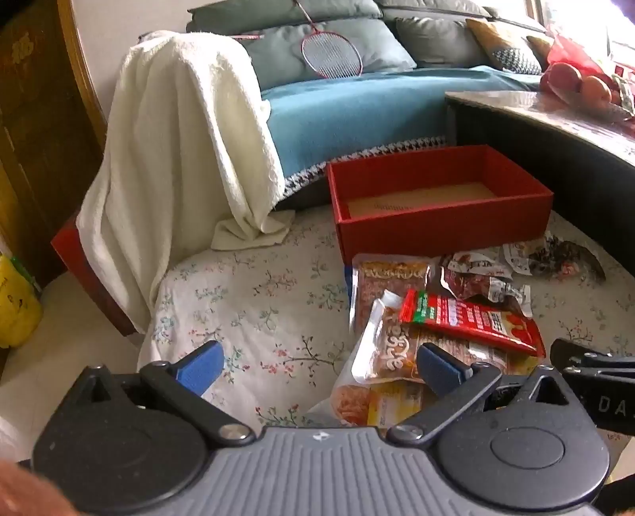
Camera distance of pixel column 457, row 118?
Close to 17.9 in.
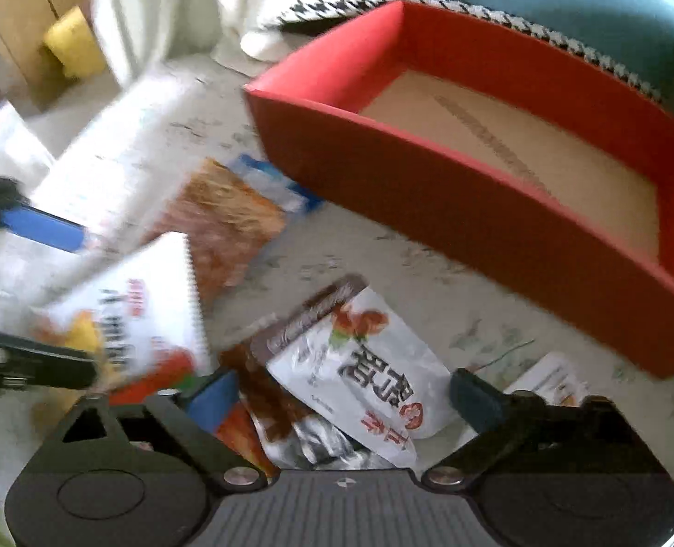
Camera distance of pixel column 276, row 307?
Close to 7.2 in.
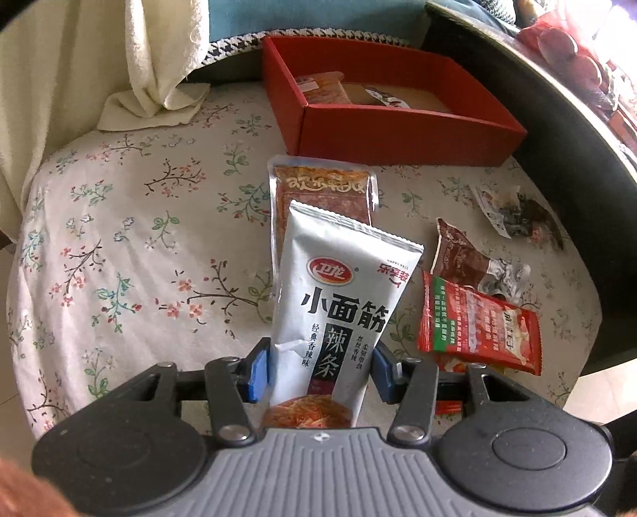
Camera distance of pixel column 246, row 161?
Close to 9.6 in.
